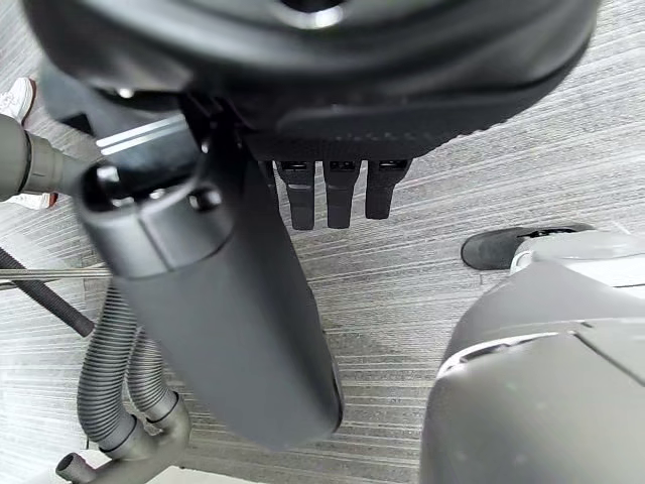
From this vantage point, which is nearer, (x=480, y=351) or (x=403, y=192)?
(x=480, y=351)

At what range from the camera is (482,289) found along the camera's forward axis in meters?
0.545

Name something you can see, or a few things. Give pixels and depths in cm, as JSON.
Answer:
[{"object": "floor", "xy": [564, 152], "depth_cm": 49.8}]

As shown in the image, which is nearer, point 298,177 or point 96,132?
point 96,132

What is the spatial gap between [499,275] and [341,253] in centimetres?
30.3

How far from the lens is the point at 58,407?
3.292 ft

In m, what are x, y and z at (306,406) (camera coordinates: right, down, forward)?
(-0.006, 0.046, 0.087)

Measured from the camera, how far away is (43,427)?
103.6 cm

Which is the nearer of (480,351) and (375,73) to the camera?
(375,73)

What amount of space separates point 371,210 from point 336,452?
67.7cm

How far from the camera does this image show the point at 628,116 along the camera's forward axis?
1.526 feet

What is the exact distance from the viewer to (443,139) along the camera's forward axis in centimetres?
7.8

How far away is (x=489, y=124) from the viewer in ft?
0.187

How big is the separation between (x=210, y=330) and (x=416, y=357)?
602mm

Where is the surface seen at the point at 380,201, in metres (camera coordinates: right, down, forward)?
(0.027, -0.023, 0.156)

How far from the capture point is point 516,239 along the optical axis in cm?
51.7

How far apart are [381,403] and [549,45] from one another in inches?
26.77

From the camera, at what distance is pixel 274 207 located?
0.073 m
